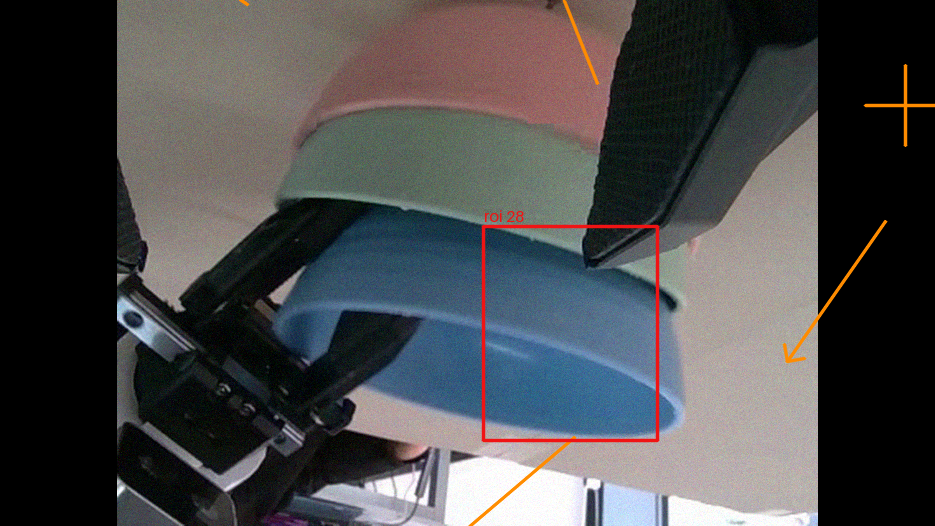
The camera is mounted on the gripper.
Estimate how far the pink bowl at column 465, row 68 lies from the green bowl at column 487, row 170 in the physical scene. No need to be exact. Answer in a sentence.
In the real scene, the green bowl at column 487, row 170 and the pink bowl at column 465, row 68 are separated by 3 cm, point to point.

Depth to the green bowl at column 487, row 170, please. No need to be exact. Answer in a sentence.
The distance between the lens and the green bowl at column 487, row 170 is 16 cm.

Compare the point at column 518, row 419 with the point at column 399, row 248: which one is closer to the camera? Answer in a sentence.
From the camera's viewpoint, the closer of the point at column 518, row 419 and the point at column 399, row 248 is the point at column 399, row 248.

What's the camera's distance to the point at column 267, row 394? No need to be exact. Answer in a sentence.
The point at column 267, row 394 sits 20 cm from the camera.

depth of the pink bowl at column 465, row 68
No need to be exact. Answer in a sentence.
Measured from the camera, the pink bowl at column 465, row 68 is 18 cm away.

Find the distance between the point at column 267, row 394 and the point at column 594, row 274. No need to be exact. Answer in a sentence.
The vector from the point at column 267, row 394 to the point at column 594, row 274 has a length of 11 cm.

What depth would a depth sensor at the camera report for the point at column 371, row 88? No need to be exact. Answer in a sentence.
The camera is separated from the point at column 371, row 88 by 18 cm.

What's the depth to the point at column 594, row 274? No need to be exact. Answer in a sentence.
The range from the camera to the point at column 594, row 274 is 17 cm.

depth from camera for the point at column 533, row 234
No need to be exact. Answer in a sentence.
From the lens, the point at column 533, row 234 is about 16 cm away.

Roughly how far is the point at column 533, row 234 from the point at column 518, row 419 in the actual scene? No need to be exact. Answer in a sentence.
The point at column 533, row 234 and the point at column 518, row 419 are 12 cm apart.

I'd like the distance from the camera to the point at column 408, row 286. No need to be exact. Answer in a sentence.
The z-distance from the camera to the point at column 408, row 286 is 16 cm.

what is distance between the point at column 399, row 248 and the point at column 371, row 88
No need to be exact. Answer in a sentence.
Measured in 3D, the distance from the point at column 399, row 248 to the point at column 371, row 88 is 5 cm.

